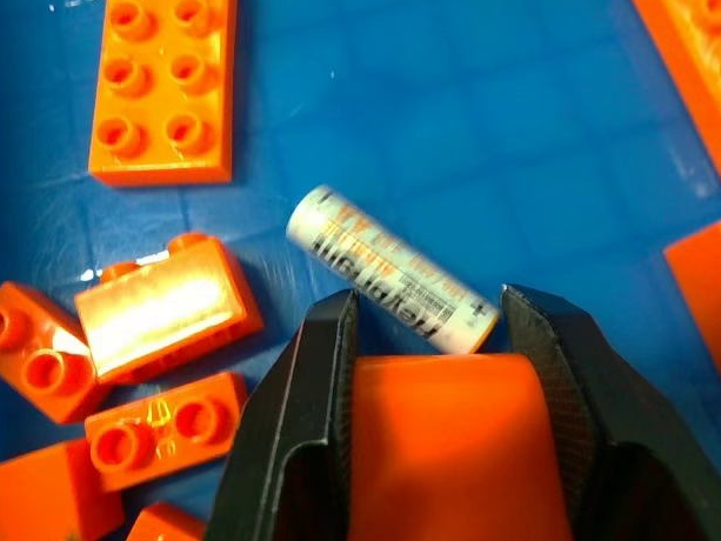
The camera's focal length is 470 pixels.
1. What distance separates point <579, 362> from the camera? Roughly is fine. Write numbers in words.
Seventy-two millimetres
2. Depth to point <658, 239>, please. Roughly is fine. Write numbers in words.
One hundred six millimetres
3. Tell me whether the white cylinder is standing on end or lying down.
It is lying down on its side.
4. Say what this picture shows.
A white battery and several orange toy bricks are on a shiny blue surface, with a gripper reaching in from the bottom.
5. closer one? the orange brick at <448, 448> / point <161, 135>
The orange brick at <448, 448>
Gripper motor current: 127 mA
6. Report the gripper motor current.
The gripper motor current is 127 mA.
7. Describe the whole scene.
A white battery with printed lettering lies near the middle of a glossy blue surface with a faint grid pattern. Orange toy bricks are scattered to its left and along the right edge. Dark gripper jaws with an orange part between them reach up from the bottom of the view.
